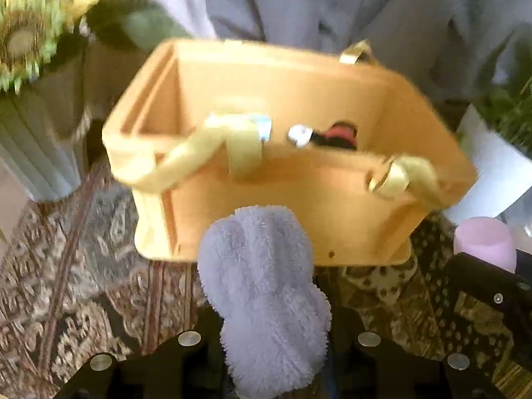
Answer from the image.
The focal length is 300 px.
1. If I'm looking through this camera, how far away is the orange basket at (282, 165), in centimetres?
18.5 centimetres
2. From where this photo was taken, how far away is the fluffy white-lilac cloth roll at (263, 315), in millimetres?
78 millimetres
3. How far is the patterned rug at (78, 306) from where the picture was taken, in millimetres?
223 millimetres
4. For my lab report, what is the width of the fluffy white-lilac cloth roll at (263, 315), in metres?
0.031 metres
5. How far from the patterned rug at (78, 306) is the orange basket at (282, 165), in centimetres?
22.6 centimetres
